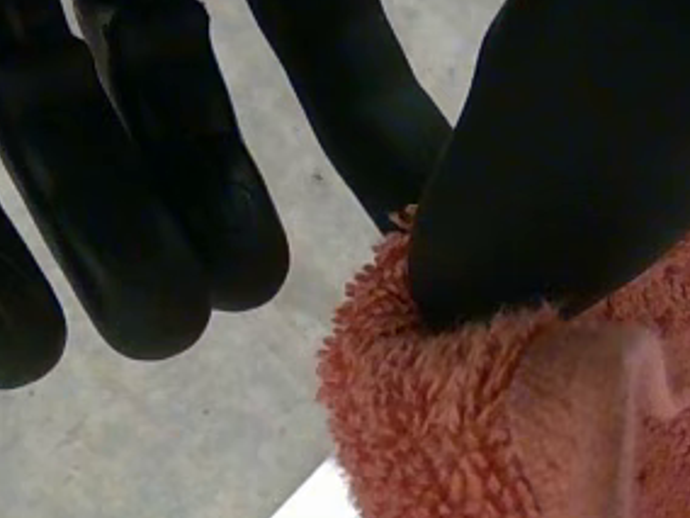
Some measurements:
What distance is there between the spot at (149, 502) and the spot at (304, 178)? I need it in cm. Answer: 25.7cm
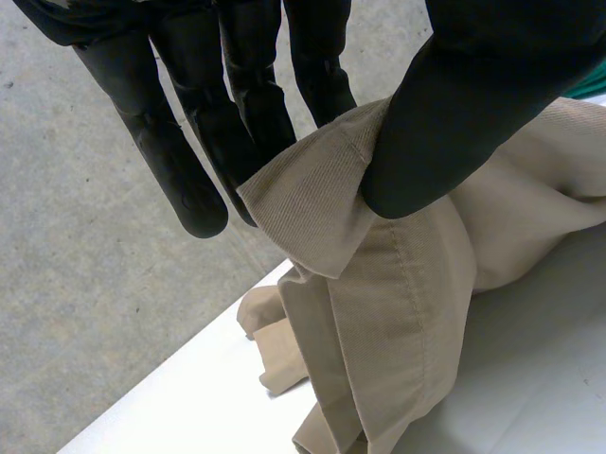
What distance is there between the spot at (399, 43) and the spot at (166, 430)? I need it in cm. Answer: 85.5cm
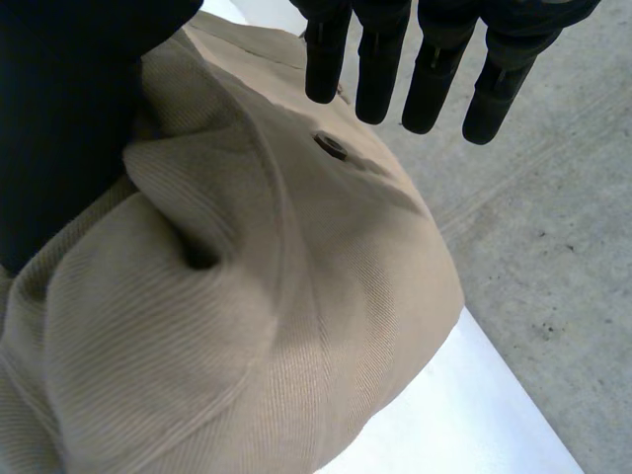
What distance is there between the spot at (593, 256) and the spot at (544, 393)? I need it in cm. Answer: 19.9cm
